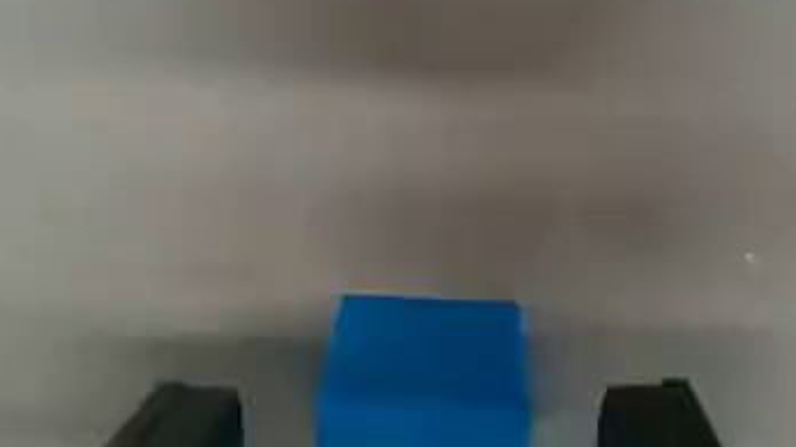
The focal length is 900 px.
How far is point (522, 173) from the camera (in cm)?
16.7
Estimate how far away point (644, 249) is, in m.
0.172
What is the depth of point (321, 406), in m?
0.144
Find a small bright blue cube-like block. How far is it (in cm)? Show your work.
Position in the image: (423, 402)
Edges: (319, 431), (526, 442)
Span in the image = √((526 − 319)² + (442 − 431)²) = 207 px
Actual span ≈ 3.4 cm
Distance = focal length × actual span / span in the image = 900 × 3.4 / 207 = 14.8 cm
